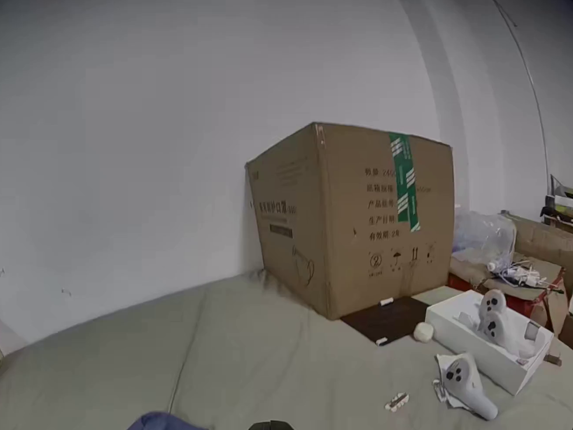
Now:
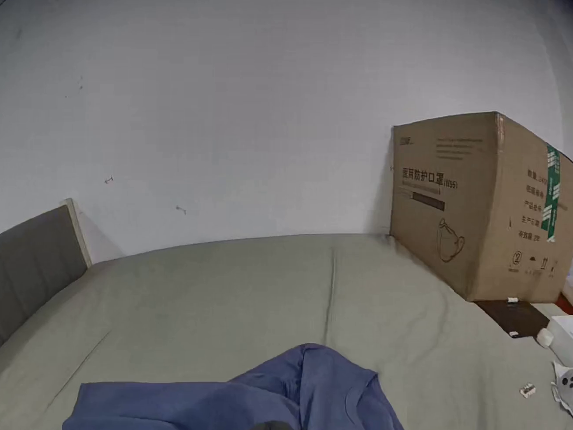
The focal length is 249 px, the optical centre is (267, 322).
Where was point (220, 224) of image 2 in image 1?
[103, 299]
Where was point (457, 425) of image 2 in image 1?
out of view
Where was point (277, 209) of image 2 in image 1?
[151, 272]
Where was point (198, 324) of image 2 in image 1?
[76, 409]
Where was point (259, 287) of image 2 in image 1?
[126, 361]
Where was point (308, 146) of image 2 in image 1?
[166, 205]
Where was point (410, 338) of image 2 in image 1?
[252, 383]
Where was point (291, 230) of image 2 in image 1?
[168, 289]
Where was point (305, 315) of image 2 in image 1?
[158, 382]
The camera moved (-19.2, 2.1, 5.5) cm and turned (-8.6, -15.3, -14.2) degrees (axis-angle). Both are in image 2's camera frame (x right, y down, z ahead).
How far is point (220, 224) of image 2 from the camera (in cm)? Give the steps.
Same point in image 1: (103, 299)
Lens distortion: too large to triangulate
Depth by eye ~ 101.8 cm
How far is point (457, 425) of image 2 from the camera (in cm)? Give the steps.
Same point in image 1: out of view, so can't triangulate
Depth by eye ~ 26.3 cm
